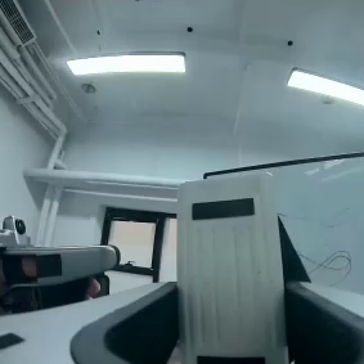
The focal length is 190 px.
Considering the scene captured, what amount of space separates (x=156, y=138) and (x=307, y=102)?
2.183 metres

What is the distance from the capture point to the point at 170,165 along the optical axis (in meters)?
2.762

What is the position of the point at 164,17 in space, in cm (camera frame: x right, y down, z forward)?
(-26.6, -165.3, 170.9)

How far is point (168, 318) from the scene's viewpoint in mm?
78

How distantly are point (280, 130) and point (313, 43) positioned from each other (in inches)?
56.07

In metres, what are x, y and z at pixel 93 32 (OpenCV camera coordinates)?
(-1.080, -1.659, 1.941)

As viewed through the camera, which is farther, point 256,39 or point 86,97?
point 86,97

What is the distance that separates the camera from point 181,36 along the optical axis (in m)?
1.883

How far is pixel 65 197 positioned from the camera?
2.981 m

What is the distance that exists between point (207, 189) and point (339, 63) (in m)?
2.672

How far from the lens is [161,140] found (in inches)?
114.84

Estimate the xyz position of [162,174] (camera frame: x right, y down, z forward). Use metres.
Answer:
(-0.265, -0.105, 2.727)

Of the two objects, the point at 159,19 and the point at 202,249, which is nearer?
the point at 202,249

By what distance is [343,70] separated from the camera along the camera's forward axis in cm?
163.9

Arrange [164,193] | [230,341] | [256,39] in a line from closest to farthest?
[230,341] → [256,39] → [164,193]

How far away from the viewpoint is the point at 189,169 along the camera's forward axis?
8.876 ft

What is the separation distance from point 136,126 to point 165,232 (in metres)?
1.663

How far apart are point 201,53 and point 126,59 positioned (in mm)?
799

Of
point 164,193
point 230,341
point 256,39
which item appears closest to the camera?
point 230,341

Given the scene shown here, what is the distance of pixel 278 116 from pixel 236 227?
288.5 cm

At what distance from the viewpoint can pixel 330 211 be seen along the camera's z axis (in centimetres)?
59.9

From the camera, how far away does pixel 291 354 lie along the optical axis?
0.199 ft

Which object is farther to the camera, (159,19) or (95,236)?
(95,236)
